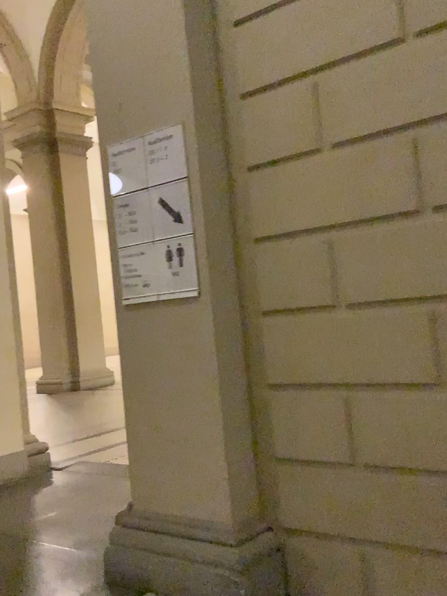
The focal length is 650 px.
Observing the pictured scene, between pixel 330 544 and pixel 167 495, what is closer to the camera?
pixel 330 544

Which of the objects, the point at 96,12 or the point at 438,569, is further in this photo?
the point at 96,12

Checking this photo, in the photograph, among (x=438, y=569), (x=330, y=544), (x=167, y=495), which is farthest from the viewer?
(x=167, y=495)

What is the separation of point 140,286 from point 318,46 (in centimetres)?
115

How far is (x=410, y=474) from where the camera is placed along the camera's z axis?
218 cm

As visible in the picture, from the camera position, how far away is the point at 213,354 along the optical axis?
248cm

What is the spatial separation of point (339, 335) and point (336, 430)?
1.13ft

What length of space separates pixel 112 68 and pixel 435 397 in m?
1.85

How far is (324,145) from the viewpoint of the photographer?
2.32 metres

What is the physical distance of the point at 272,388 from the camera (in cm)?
251

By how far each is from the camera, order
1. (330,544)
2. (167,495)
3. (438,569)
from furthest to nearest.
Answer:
1. (167,495)
2. (330,544)
3. (438,569)

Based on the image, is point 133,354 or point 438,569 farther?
point 133,354

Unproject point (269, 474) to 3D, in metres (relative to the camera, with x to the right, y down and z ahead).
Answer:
(0.18, 0.68, 2.53)

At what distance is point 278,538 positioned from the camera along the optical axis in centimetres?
250

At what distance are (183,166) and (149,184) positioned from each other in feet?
0.60

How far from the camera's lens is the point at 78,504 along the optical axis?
385 cm

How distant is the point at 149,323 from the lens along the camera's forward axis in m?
2.69

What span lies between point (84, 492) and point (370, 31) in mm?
3128

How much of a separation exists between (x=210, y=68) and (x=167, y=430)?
147cm

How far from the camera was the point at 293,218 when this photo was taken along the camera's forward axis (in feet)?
7.93

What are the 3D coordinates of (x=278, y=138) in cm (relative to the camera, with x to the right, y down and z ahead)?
(21, -60, 244)

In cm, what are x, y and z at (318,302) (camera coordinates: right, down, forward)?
(35, 1, 237)

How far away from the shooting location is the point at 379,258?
7.28ft
